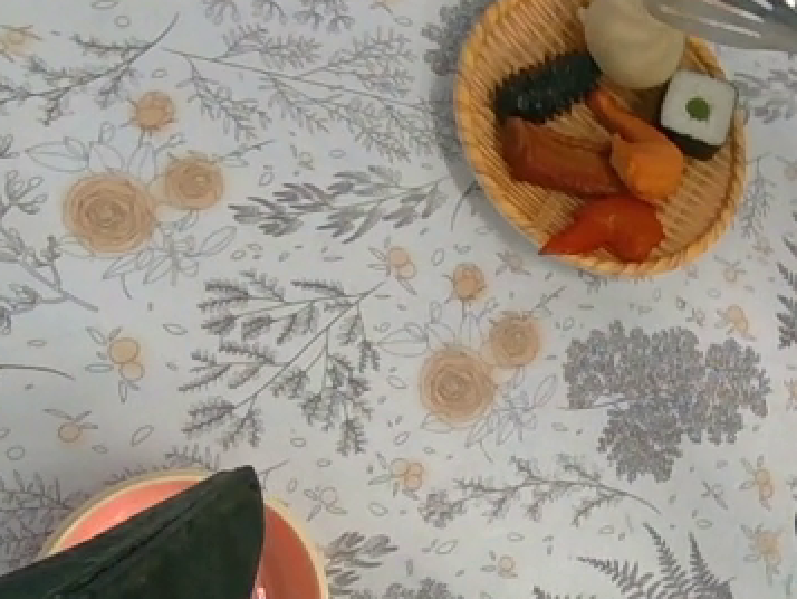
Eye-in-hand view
1. Is the sushi roll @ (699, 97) less or more of a hazard to an arm working on the right side of the view than to one on the left?
more
2. Cutting the print down the middle and keeping only the right piece, would you still have most of the woven plate @ (527, 30)?
yes
3. Would a gripper nudging the woven plate @ (527, 30) straight to the image's closest side edge push it left or right?
right
